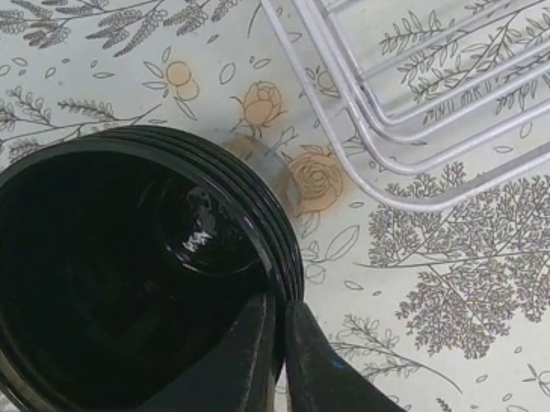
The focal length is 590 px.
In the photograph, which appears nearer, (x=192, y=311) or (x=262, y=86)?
(x=192, y=311)

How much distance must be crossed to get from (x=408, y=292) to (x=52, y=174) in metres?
0.16

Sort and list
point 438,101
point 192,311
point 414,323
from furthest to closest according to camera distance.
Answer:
1. point 414,323
2. point 438,101
3. point 192,311

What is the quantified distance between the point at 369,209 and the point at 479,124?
59 mm

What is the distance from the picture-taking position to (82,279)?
0.625 feet

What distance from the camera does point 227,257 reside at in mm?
227

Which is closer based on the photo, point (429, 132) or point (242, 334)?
point (242, 334)

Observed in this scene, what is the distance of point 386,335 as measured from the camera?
27.1 cm

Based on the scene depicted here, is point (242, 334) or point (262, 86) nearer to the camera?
point (242, 334)

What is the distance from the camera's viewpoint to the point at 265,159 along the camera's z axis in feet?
0.86

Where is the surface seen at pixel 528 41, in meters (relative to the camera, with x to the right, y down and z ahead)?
(0.104, -0.067, 0.244)

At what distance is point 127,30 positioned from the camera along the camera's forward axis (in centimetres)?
25.9

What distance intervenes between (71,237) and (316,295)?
12.0cm

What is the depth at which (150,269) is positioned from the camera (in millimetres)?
214

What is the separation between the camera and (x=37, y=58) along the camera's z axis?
0.868 ft

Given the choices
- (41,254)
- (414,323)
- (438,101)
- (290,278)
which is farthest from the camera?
(414,323)

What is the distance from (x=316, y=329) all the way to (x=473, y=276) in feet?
0.54

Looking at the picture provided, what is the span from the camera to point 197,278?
22.3 centimetres

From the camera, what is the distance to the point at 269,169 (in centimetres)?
26.3

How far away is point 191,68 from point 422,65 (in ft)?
0.32

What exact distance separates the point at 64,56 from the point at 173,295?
0.12 m

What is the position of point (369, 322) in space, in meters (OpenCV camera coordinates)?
(0.044, 0.054, 0.270)

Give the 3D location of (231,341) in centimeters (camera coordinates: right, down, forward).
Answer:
(-0.8, 2.5, 10.9)
